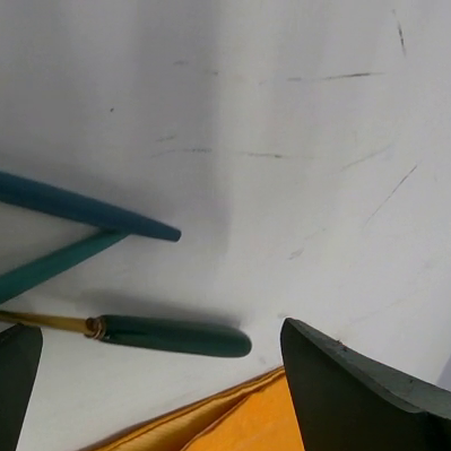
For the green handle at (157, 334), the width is one centimetre.
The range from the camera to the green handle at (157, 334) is seventeen centimetres.
